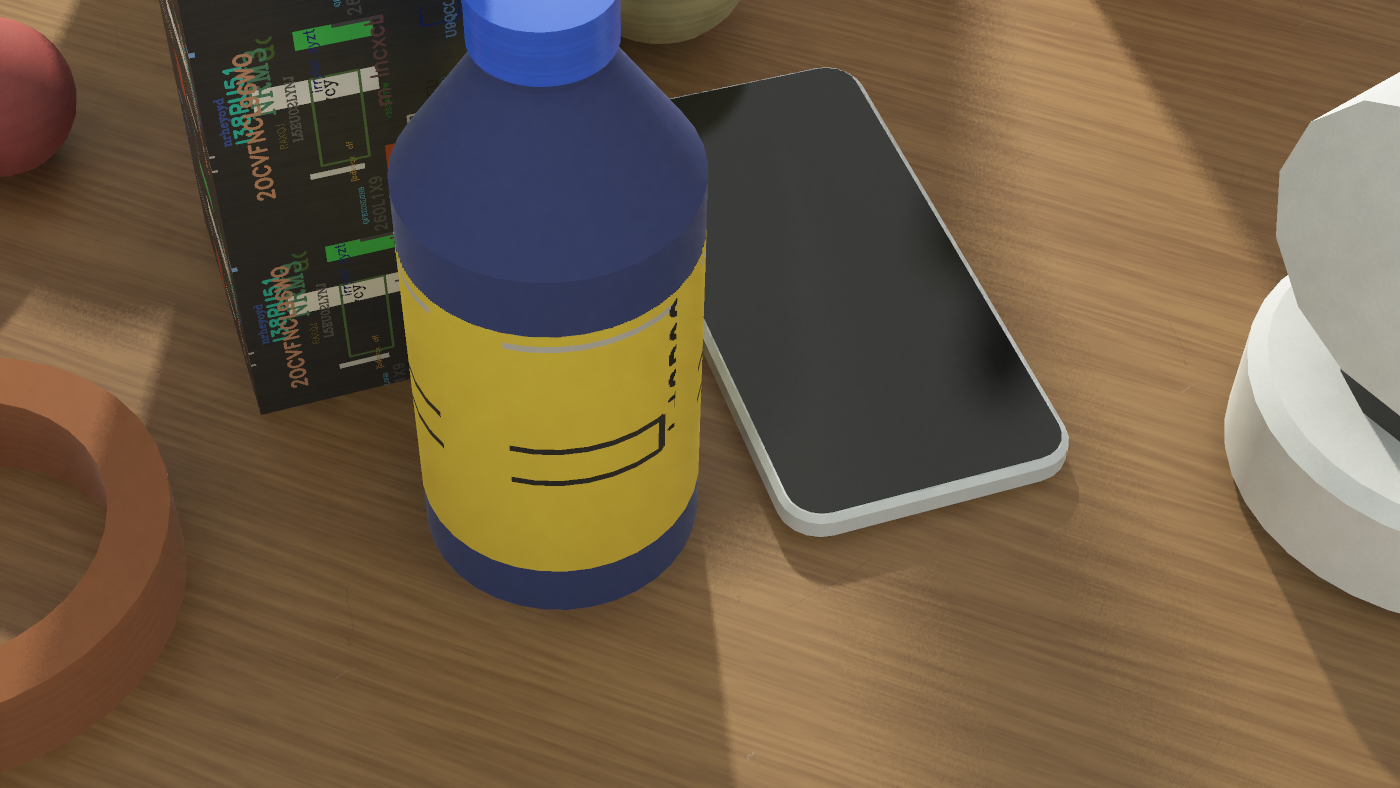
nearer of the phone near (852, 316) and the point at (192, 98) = the point at (192, 98)
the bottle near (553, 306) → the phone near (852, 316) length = 14.6 centimetres
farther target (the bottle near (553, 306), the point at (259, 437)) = the point at (259, 437)
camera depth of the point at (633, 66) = 42.4 centimetres
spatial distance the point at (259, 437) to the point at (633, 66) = 16.2 centimetres
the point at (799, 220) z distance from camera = 57.3 centimetres
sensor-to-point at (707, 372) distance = 54.7 centimetres
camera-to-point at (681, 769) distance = 47.0 centimetres
